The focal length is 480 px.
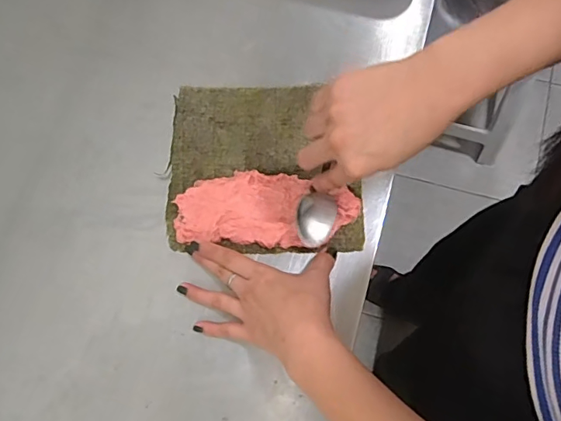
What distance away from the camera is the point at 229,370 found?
0.444 meters

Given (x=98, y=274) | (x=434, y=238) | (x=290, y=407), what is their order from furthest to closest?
(x=434, y=238) > (x=98, y=274) > (x=290, y=407)

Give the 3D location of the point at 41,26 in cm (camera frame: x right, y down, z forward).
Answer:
(-28.6, -22.0, 57.3)

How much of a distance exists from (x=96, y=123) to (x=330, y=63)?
26.8cm

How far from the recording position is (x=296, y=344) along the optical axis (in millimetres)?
362

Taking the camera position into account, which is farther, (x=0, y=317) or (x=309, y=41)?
(x=309, y=41)

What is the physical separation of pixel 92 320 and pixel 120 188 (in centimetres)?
13.7

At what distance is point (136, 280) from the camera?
0.475 m

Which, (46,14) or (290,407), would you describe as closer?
(290,407)

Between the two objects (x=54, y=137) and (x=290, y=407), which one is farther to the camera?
(x=54, y=137)

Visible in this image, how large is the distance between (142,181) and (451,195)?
1018mm

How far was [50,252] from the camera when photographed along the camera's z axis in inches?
19.28

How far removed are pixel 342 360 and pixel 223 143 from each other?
0.872 ft

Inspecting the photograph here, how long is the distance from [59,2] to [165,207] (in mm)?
304

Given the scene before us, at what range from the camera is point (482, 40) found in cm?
30.7

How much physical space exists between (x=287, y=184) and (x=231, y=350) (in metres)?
0.169

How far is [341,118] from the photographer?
33.8cm

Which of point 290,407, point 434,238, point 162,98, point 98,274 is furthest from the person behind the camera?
point 434,238

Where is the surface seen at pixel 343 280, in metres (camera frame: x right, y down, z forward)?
(0.062, 0.068, 0.476)

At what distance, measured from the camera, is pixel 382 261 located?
1.248 metres

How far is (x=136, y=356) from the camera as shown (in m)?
0.451

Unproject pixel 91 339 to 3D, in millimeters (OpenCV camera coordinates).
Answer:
(-180, 123, 460)

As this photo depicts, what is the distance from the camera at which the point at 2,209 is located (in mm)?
505
